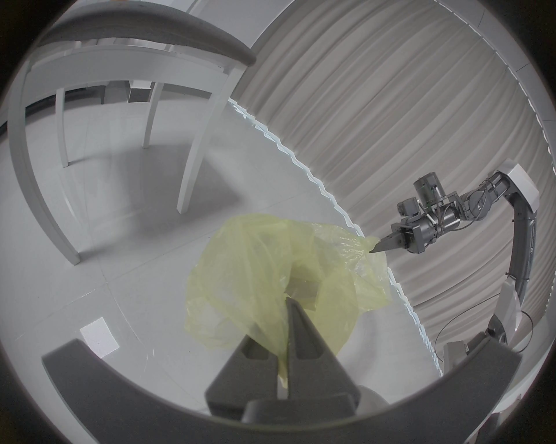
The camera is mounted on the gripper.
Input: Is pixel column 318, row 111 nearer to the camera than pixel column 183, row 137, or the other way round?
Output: pixel column 183, row 137
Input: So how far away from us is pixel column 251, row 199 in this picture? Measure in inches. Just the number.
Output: 26.0
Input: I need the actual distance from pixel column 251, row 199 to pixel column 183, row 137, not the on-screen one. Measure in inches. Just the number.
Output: 19.7
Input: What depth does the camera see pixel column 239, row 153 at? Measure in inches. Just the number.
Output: 33.2
